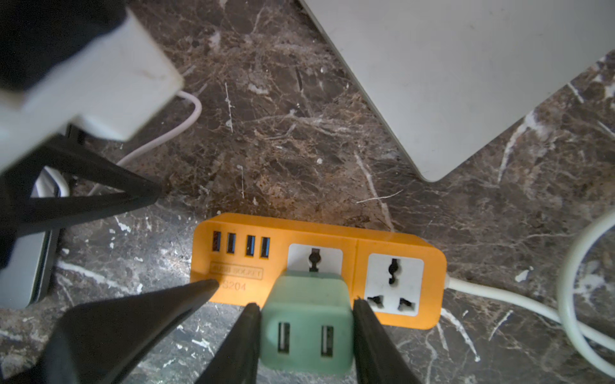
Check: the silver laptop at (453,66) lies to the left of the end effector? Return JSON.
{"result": false}
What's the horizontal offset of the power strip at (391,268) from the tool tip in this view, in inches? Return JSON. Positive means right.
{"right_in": 2.1}
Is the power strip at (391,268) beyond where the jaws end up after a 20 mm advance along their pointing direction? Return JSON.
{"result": true}
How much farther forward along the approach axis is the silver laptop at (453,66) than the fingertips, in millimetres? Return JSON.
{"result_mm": 102}
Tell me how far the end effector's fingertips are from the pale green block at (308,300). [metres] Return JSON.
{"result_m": 0.008}
